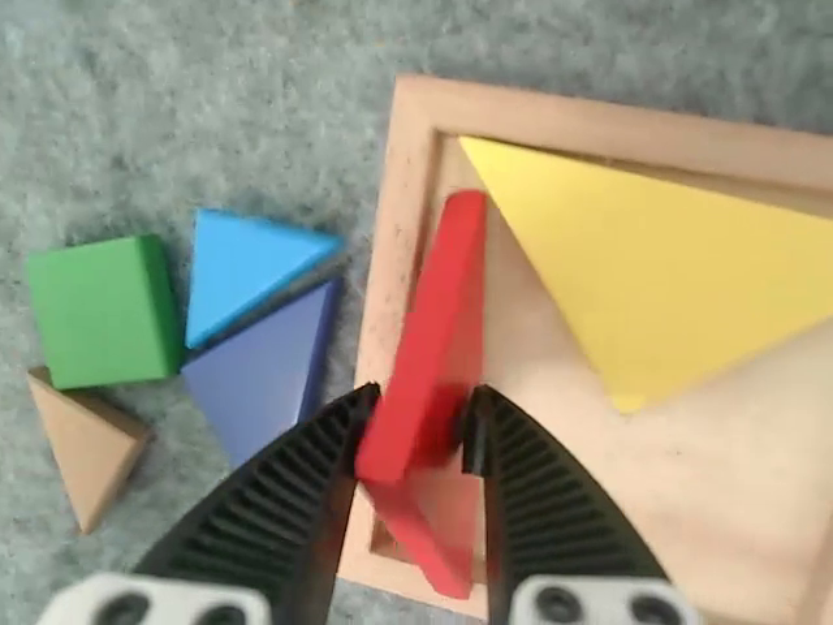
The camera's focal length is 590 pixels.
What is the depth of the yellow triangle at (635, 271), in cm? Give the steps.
Physical size ≈ 4.5 cm
Endpoints: (608, 390), (657, 180)
Size in pixels = √((657 − 608)² + (390 − 180)²) = 216 px
Distance from the camera = focal length × physical size ÷ size in pixels = 590 × 4.5 ÷ 216 = 12.3 cm
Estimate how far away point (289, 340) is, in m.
0.138
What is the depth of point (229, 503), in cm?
8.9
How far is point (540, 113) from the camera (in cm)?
11.8
